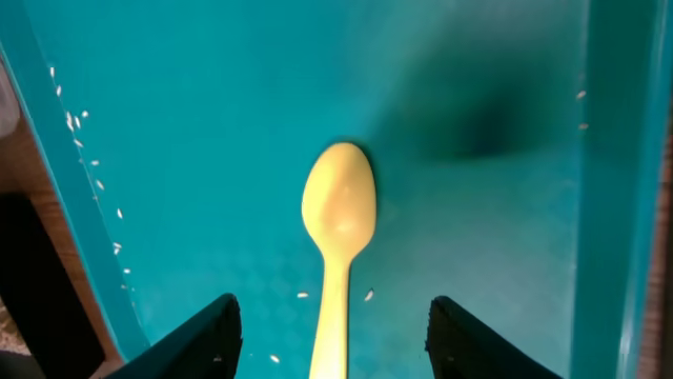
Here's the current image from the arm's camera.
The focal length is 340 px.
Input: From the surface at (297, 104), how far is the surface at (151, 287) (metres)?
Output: Approximately 0.175 meters.
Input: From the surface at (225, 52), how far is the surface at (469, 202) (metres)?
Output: Approximately 0.128 meters.
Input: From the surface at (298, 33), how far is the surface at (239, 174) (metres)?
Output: Approximately 0.075 meters.
